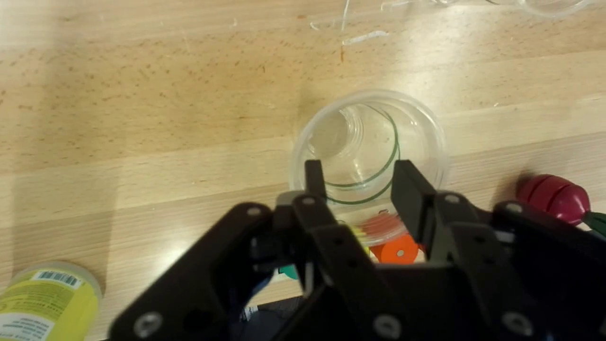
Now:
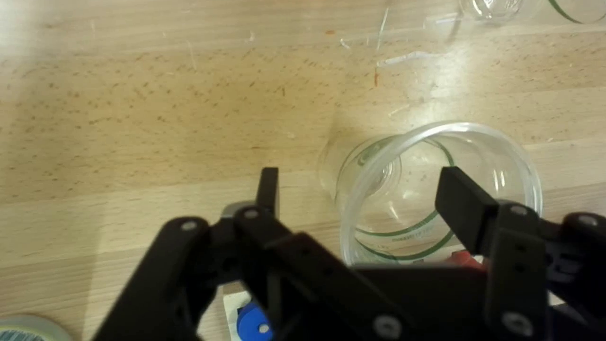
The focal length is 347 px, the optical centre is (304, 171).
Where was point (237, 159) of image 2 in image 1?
[227, 128]
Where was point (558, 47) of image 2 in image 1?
[500, 23]
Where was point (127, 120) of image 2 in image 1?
[134, 96]
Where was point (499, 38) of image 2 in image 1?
[447, 17]
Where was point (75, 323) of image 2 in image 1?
[99, 268]
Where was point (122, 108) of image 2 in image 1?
[130, 86]
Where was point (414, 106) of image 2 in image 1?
[376, 78]
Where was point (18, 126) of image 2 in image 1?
[45, 104]
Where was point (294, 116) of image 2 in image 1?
[273, 89]
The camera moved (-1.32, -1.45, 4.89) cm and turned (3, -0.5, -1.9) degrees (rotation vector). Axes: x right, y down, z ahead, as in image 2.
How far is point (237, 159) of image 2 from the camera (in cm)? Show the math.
Match in image 1: (227, 128)
Lens distortion: small
With the camera's turn undone = (227, 128) rotated by (-3, 0.5, 1.9) degrees = (232, 144)
Shift in y = 144 - 159 = -15 px
Pixels from centre = 144 - 171 = -27 px
Depth = (focal length × move down - pixels from centre × move ahead) / shift = (347 × (-1.45) - (-27) × 4.89) / (-15) = (-503.15 - (-132.03)) / (-15) = -371.12 / (-15) = 24.7 cm
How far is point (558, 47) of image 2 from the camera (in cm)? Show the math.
Match in image 1: (500, 23)
Lens distortion: small
With the camera's turn undone = (500, 23) rotated by (-3, 0.5, 1.9) degrees = (504, 50)
Shift in x = 504 - 558 = -54 px
Pixels from centre = 504 - 304 = 200 px
Depth = (focal length × move right - pixels from centre × move ahead) / shift = (347 × (-1.32) - 200 × 4.89) / (-54) = (-458.04 - 978) / (-54) = -1436.04 / (-54) = 26.6 cm
